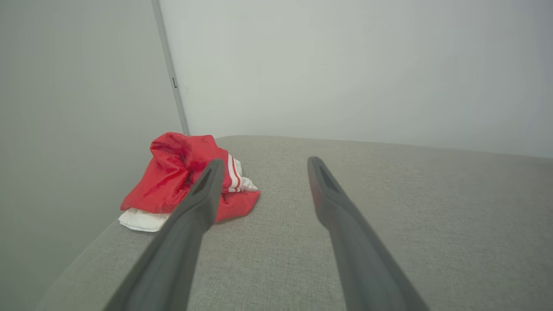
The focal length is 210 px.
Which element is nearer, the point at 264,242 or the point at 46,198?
the point at 264,242

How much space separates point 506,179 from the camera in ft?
1.12

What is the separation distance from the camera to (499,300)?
18.4 cm

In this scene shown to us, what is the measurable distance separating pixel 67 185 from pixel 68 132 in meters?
0.12

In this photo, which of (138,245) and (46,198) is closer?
(138,245)

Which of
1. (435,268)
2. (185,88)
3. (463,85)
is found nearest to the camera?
(435,268)

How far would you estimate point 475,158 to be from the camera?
411 millimetres

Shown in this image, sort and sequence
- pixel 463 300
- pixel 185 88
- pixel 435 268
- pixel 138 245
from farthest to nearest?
pixel 185 88 > pixel 138 245 > pixel 435 268 > pixel 463 300

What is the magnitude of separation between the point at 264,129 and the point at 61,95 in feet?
1.84

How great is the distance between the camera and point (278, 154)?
455 millimetres

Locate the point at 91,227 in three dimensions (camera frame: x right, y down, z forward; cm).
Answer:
(-47.2, 20.5, 51.9)

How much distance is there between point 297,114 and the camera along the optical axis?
0.74m

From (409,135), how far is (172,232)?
769 millimetres

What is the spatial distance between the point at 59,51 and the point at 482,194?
84.4 centimetres

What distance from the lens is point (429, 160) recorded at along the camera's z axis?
15.97 inches

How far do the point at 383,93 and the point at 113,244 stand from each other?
2.377ft

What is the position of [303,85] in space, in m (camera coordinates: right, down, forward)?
(0.093, -0.206, 0.691)

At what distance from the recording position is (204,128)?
87.3 cm

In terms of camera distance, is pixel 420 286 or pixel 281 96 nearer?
pixel 420 286

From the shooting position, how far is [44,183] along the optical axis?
41.6cm

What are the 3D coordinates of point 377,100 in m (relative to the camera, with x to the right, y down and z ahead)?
(0.320, -0.149, 0.652)

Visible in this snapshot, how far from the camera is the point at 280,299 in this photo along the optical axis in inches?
8.03

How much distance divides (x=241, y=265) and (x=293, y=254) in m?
0.06
